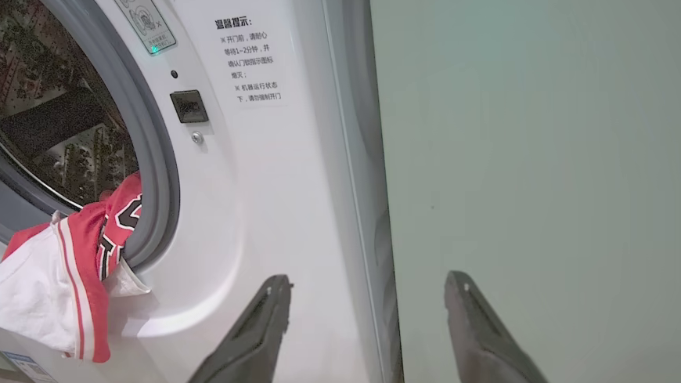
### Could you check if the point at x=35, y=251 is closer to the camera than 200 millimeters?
No.

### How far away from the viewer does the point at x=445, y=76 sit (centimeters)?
21.0 centimeters.

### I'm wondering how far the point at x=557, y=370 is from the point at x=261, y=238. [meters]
0.283 meters.

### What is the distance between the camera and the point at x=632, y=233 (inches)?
9.0 inches.

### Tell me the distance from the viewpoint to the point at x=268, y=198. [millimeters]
281 millimeters.

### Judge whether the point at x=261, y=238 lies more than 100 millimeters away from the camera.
Yes.

